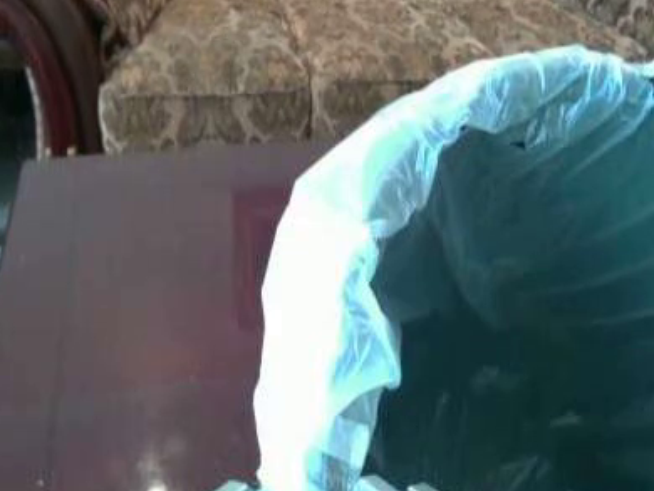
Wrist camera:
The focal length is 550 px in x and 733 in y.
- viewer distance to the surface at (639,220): 0.3m
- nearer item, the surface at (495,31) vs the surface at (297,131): the surface at (297,131)
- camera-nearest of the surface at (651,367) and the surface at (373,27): the surface at (651,367)
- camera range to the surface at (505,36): 1.6m
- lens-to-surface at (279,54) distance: 1.4m
